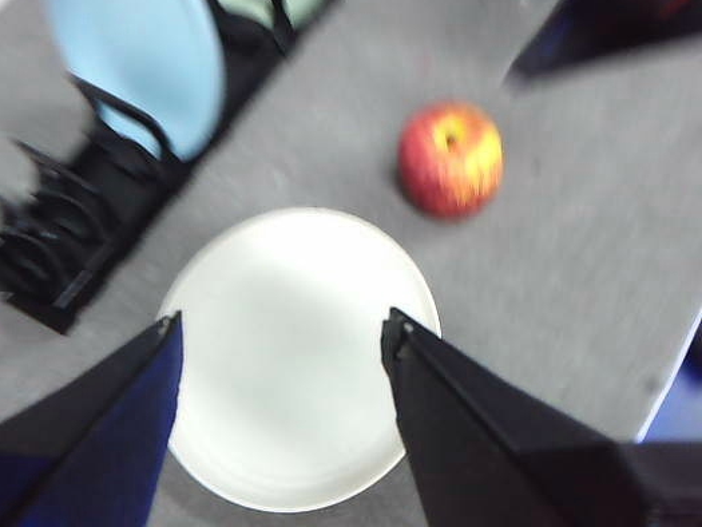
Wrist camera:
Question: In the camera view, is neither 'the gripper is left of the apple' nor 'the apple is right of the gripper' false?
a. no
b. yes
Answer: b.

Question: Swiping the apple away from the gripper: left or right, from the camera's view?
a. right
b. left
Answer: a.

